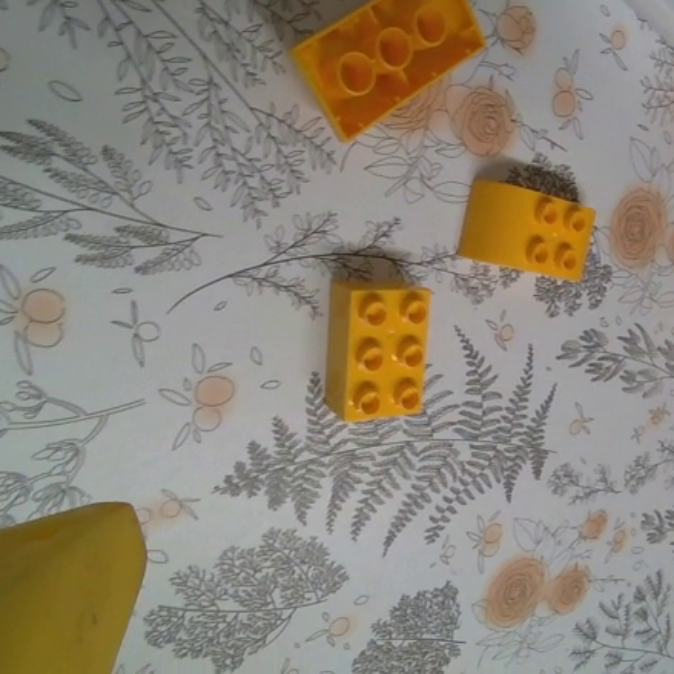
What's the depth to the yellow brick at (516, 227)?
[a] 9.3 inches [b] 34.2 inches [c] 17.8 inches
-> [a] 9.3 inches
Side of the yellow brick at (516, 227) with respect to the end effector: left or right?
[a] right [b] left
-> [a] right
